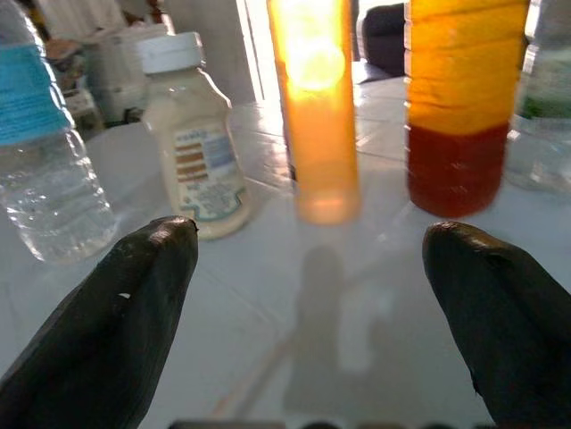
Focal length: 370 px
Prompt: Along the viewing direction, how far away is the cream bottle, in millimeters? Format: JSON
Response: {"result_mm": 236}

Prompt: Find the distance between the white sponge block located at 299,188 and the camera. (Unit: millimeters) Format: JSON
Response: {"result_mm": null}

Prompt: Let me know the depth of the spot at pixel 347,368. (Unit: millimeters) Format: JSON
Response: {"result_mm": 160}

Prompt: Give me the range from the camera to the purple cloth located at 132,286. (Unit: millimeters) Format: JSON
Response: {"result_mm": null}

